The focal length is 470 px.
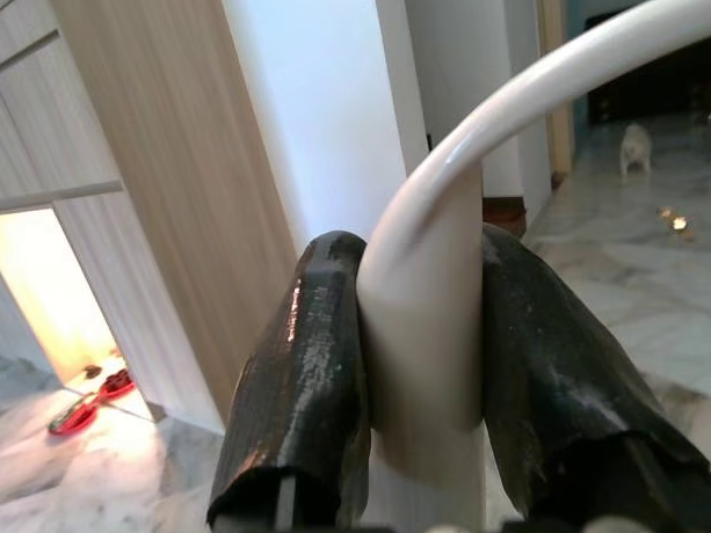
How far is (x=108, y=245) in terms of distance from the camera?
1159mm

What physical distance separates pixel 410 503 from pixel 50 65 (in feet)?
3.975

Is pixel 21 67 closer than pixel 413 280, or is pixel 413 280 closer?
pixel 413 280

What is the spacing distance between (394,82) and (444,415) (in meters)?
1.079

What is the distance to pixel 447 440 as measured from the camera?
77 millimetres

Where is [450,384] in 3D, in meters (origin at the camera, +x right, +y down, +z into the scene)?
(0.015, 0.018, 0.073)

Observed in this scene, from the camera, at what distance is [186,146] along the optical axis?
1.129 metres

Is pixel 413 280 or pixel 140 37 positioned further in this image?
pixel 140 37

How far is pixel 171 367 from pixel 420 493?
4.371ft

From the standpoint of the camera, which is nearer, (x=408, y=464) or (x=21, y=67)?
(x=408, y=464)

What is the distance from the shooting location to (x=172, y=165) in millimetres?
1103

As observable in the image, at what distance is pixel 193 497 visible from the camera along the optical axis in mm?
1199

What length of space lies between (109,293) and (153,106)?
53.7 centimetres

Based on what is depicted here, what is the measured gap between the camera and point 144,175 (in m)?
1.050

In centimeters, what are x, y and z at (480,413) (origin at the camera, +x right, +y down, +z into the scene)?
(2.0, 2.4, 7.6)

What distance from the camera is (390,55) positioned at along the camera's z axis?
1036 millimetres

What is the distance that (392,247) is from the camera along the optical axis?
0.209 feet

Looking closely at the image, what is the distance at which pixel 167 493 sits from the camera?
1.233 metres

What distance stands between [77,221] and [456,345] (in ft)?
4.403

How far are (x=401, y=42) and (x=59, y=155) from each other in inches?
33.05

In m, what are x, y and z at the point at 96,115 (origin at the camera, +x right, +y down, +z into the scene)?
(-0.534, -0.313, 0.960)
